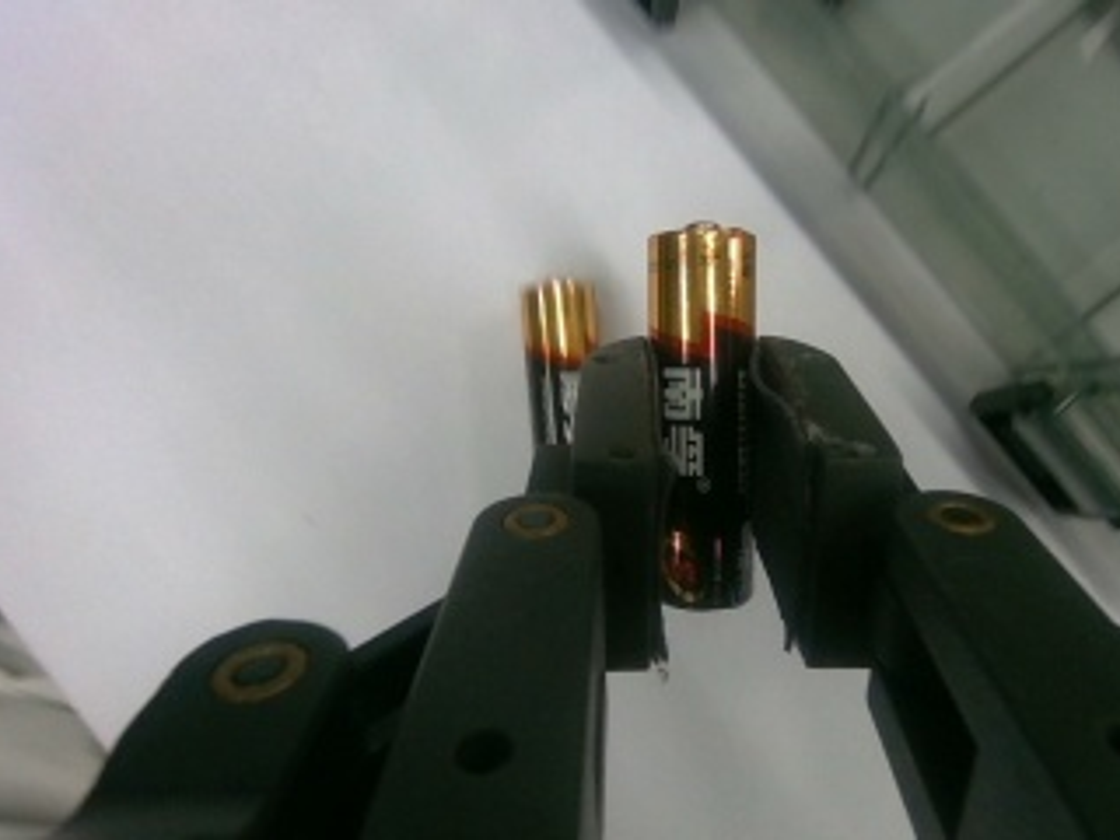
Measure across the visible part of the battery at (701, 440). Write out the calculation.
Actual span ≈ 5.2 cm
Endpoints: (701, 225), (701, 607)
Apparent span = 607 - 225 = 382 px
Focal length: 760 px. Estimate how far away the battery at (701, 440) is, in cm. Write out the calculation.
Depth = focal length × actual span / apparent span = 760 × 5.2 / 382 = 10.3 cm
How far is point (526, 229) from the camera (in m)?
0.153
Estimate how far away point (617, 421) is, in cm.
8.8
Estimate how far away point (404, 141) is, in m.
0.155
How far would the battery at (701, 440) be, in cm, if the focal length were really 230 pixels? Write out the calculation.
Depth = focal length × actual span / apparent span = 230 × 5.2 / 382 = 3.1 cm
